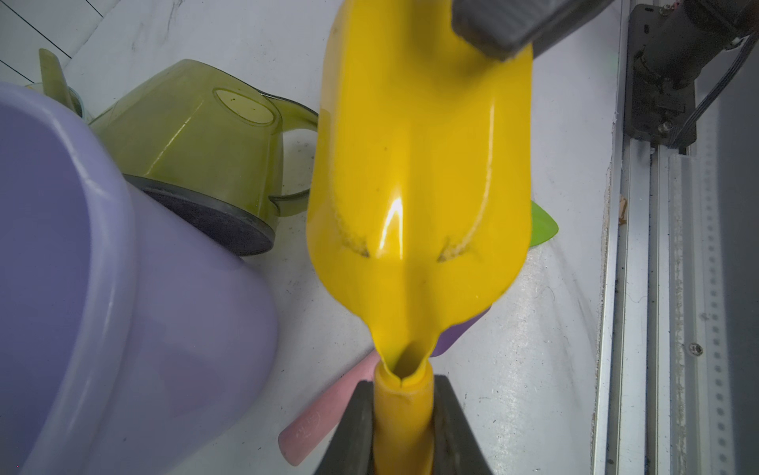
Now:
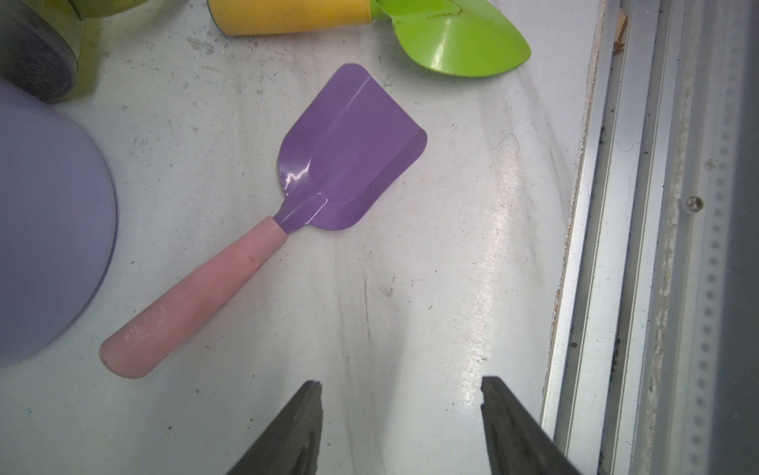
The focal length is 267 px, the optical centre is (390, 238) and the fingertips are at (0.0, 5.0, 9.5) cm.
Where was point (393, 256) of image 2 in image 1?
[465, 377]
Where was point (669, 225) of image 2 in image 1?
[677, 364]
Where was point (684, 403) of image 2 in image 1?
out of view
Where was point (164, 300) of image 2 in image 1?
[319, 408]
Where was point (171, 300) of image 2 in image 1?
[323, 408]
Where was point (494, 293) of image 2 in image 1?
[543, 412]
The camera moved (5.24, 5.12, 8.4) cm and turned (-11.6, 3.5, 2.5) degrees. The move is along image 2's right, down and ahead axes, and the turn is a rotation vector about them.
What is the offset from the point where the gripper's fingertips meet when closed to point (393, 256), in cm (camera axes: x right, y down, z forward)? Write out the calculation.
Match in image 1: (465, 377)
Lens distortion: small
With the camera's turn undone = (465, 377) rotated by (11.6, -3.5, -2.5) degrees = (447, 310)
Parallax in x = 447 − 393 = 54 px
Pixels from centre = 447 − 390 = 57 px
Depth = (focal length × move right − pixels from centre × move ahead) ÷ parallax = (267 × 5.24 − 57 × 8.4) ÷ 54 = (1399.08 − 478.8) ÷ 54 = 920.28 ÷ 54 = 17.0 cm
Right of the camera ≈ 0.2 cm
Down from the camera ≈ 1.0 cm
From the fingertips = (right, down, depth) − fingertips = (0.2, 1.0, 17.0) − (0.0, 5.0, 9.5) = (0.2, -4.0, 7.5) cm
Between the fingers? no
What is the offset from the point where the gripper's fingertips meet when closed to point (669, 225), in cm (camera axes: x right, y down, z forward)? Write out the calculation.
Match in image 1: (677, 364)
Lens distortion: small, but non-square pixels can throw off triangulation
Depth ≈ 18.2 cm
Right of the camera = (x − centre x) × depth ÷ focal length = (669 − 390) × 18.2 ÷ 267 = 19.0 cm
Down from the camera = (y − centre y) × depth ÷ focal length = (225 − 238) × 18.2 ÷ 267 = -0.9 cm
From the fingertips = (right, down, depth) − fingertips = (19.0, -0.9, 18.2) − (0.0, 5.0, 9.5) = (19.0, -5.9, 8.7) cm
Between the fingers? no
